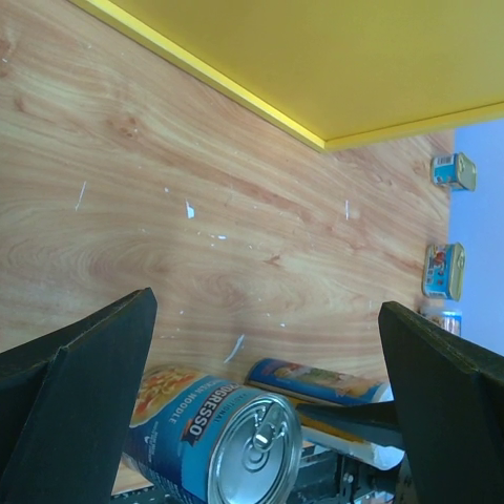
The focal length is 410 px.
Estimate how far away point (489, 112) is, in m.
0.361
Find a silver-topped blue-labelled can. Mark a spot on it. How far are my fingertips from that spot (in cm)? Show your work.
Where the fingertips would meet: pixel (265, 306), depth ~ 14.9 cm
Silver-topped blue-labelled can: pixel (454, 170), depth ~ 72.3 cm
Ahead = object depth - fingertip depth = 72.3 - 14.9 = 57.4 cm
Right of the fingertips ~ 33.1 cm
Down from the fingertips ~ -16.9 cm
Distance = sqrt(ahead**2 + right**2 + down**2) = sqrt(57.4**2 + 33.1**2 + (-16.9)**2) = 68.4 cm
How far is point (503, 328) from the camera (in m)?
0.782
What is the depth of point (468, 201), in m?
0.866
